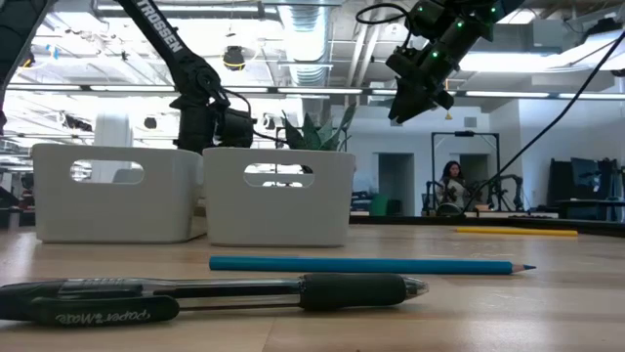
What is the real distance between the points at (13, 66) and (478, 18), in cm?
70.8
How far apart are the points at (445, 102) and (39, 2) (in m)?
0.663
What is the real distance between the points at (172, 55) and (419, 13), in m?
0.446
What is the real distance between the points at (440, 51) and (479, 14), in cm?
8.3
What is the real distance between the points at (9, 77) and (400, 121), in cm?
61.9
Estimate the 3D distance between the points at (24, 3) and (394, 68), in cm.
53.2
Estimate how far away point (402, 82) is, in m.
0.567
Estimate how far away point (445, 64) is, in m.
0.555
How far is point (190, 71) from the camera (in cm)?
55.0
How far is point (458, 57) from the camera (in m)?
0.552
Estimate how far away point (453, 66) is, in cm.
56.1
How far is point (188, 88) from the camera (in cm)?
56.4
